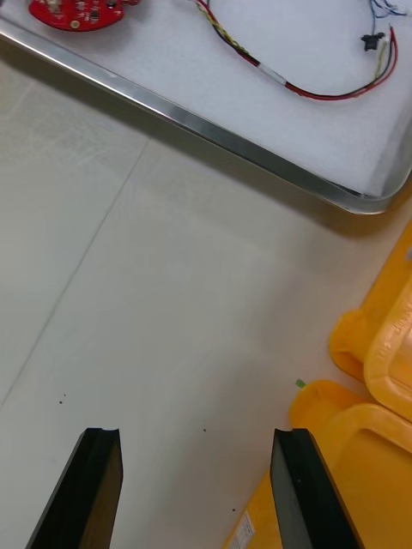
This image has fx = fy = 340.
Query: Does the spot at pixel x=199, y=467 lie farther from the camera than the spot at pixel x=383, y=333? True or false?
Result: True
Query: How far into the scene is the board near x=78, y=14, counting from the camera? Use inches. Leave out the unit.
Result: 9.0
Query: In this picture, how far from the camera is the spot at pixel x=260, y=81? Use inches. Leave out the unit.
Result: 10.0
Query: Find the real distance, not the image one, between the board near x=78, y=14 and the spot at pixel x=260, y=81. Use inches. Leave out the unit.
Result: 5.3
